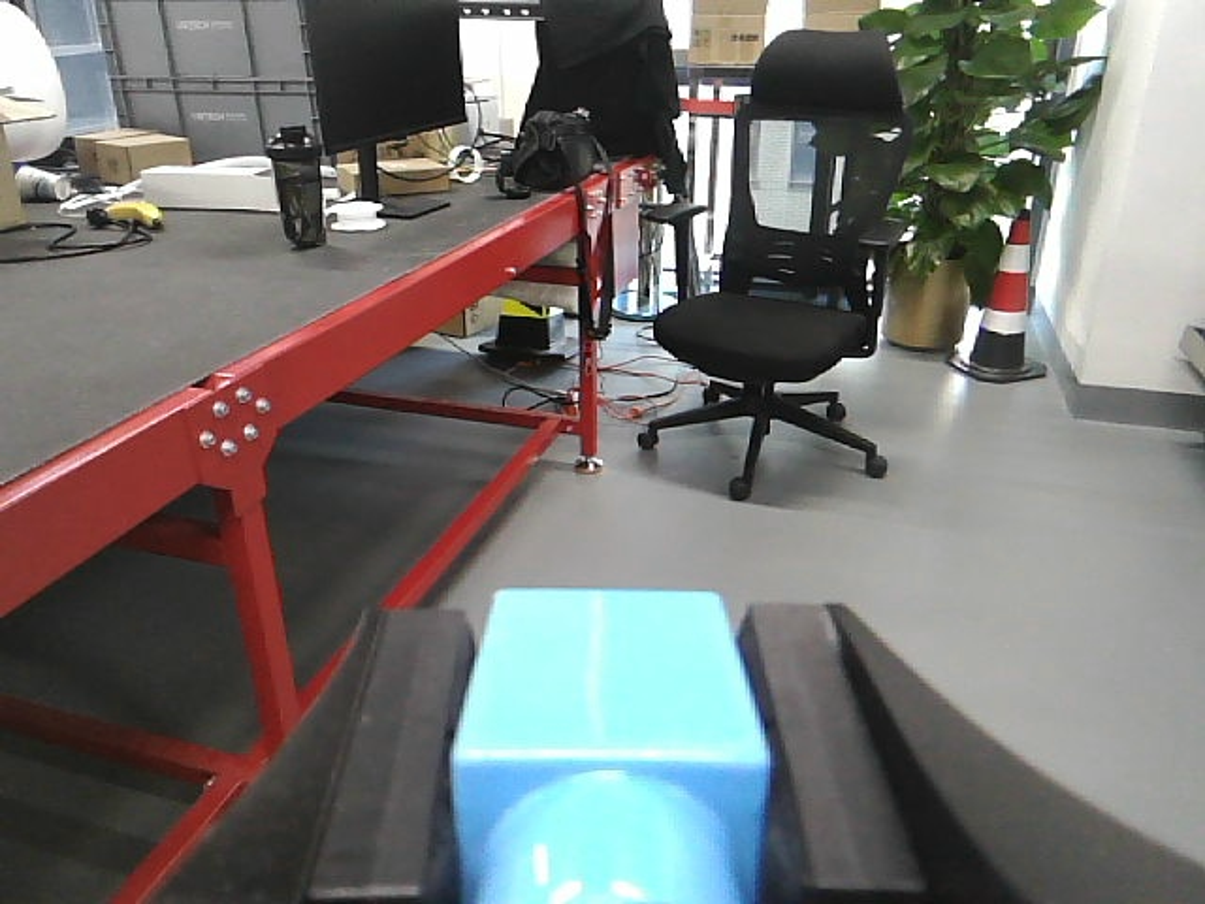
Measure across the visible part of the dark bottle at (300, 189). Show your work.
True span ~ 19.7 cm
Edges: (287, 127), (313, 248)
Apparent span = sqrt((313 - 287)**2 + (248 - 127)**2) = 124 px
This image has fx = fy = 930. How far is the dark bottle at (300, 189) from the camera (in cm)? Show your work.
Distance = focal length * true span / apparent span = 930 * 19.7 / 124 = 147.8 cm
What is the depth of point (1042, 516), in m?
2.194
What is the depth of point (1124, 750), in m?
1.529
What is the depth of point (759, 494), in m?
2.298
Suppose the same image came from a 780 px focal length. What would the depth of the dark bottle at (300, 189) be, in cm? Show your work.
Distance = focal length * true span / apparent span = 780 * 19.7 / 124 = 123.9 cm
